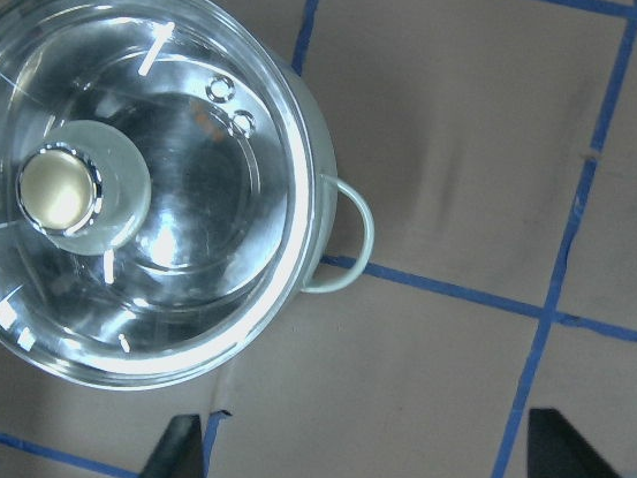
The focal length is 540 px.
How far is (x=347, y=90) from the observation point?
0.43 metres

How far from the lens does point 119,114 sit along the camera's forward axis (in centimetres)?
40.2

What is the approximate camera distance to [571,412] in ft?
1.45

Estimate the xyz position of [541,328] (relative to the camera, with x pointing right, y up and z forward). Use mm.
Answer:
(181, -73, 435)

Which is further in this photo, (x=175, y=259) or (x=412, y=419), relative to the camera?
(x=412, y=419)

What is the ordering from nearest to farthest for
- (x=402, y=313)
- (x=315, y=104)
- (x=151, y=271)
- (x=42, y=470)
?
1. (x=315, y=104)
2. (x=151, y=271)
3. (x=402, y=313)
4. (x=42, y=470)

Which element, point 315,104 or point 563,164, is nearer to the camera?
point 315,104

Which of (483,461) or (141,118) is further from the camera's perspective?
(483,461)

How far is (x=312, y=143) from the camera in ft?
1.01

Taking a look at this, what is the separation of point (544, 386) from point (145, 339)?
0.32m

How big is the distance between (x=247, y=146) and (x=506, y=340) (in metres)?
0.26

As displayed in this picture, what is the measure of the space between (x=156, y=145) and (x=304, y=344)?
202 millimetres

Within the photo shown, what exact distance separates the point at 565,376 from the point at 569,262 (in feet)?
0.31

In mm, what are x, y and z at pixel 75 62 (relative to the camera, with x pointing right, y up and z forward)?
(-162, 118, 356)

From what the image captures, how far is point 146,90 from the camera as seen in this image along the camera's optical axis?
15.57 inches

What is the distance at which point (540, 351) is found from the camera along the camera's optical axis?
1.435ft

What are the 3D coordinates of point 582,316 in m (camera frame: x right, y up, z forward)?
(0.212, -0.062, 0.430)

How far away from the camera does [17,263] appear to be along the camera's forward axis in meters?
0.36

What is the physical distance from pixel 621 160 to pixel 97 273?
41.1 cm

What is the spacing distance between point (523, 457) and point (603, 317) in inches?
5.30

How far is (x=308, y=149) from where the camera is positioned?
0.30 m

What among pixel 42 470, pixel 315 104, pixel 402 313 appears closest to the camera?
pixel 315 104

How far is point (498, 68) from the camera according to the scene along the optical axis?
1.354 feet
